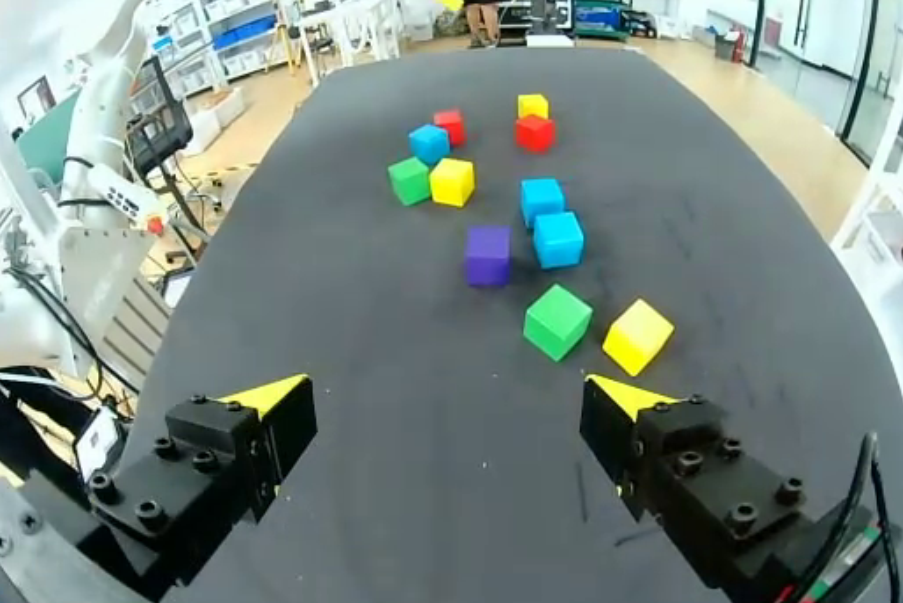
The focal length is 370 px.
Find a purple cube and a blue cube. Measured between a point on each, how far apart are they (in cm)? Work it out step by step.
Purple cube: pixel (487, 245), depth ≈ 25.8 cm
Blue cube: pixel (557, 238), depth ≈ 25.9 cm
Difference in the image plane ≈ 5.1 cm
Depth difference = 25.9 - 25.8 = 0.1 cm
Total distance = √(difference in the image plane² + depth difference²) = √(5.1² + 0.1²) = 5.1 cm
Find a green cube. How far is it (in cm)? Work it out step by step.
Pixel: (557, 320)
Opposite edges: (538, 345), (575, 296)
Size in pixels = √((575 - 538)² + (345 - 296)²) = 61 px
Real size ≈ 3.8 cm
Distance = focal length · real size / size in pixels = 370 · 3.8 / 61 = 23.0 cm
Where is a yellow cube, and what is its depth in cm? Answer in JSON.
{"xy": [638, 334], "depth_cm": 19.6}
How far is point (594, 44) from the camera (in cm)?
319.1
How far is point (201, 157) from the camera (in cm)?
225.6
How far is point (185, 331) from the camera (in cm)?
26.0
